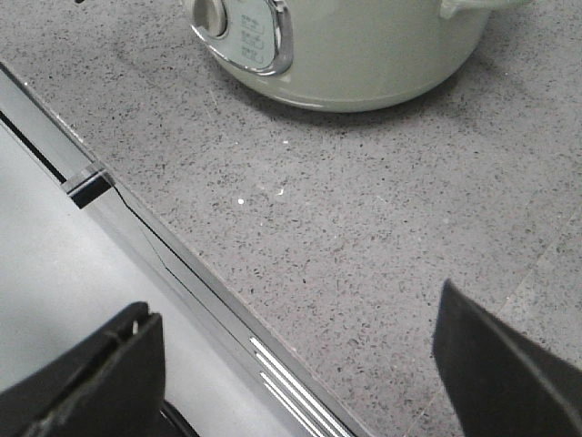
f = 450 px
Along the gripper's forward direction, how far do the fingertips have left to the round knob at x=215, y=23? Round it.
Roughly 9 inches

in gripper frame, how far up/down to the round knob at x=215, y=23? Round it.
Up by 3 inches

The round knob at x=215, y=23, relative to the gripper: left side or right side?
Left

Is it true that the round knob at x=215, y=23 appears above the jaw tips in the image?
Yes

